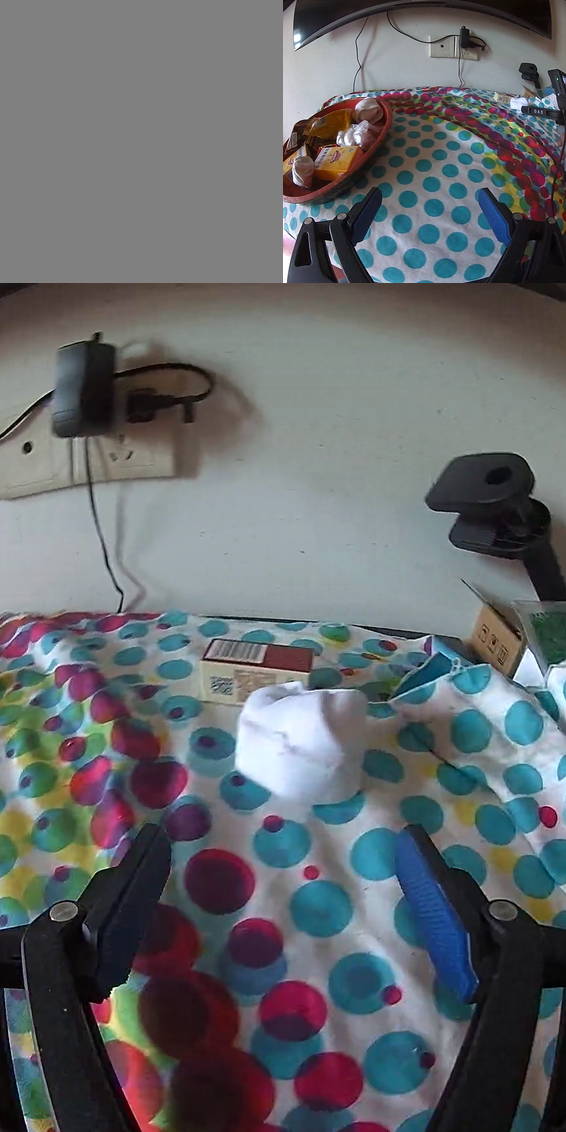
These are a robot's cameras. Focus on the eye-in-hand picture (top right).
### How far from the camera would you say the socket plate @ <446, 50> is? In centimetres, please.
38 cm

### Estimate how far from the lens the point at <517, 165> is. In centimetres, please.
19 cm

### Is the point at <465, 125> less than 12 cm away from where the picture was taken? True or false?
false

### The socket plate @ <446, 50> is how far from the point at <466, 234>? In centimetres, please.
49 cm

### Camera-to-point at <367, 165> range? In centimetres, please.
18 cm

